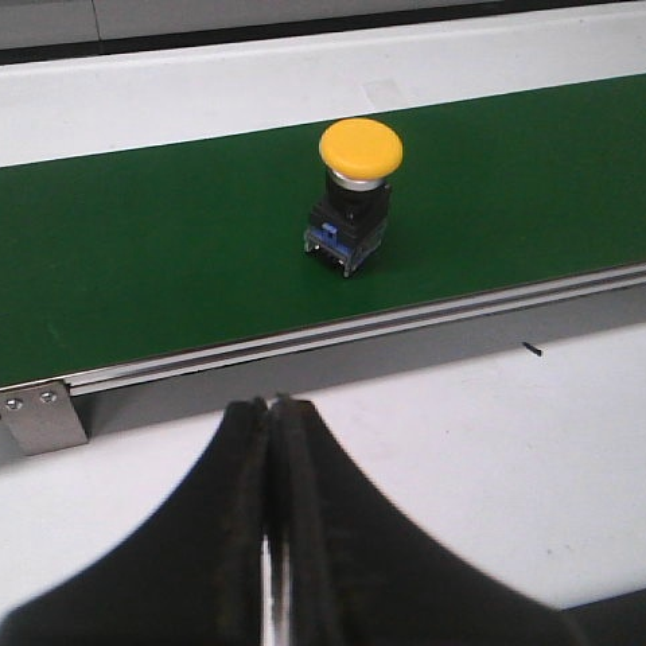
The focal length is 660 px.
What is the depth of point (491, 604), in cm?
6.1
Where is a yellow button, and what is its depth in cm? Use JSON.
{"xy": [362, 148], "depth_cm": 29.4}
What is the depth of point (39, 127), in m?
0.515
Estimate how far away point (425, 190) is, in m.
0.391
